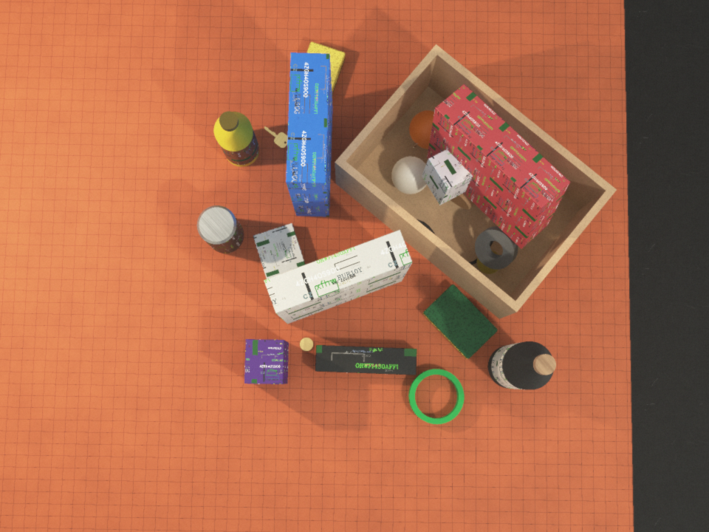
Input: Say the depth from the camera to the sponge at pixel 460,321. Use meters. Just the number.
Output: 1.62
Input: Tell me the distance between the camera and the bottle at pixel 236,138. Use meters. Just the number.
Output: 1.52
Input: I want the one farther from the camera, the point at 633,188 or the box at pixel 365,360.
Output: point at 633,188
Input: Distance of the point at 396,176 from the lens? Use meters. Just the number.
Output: 1.62
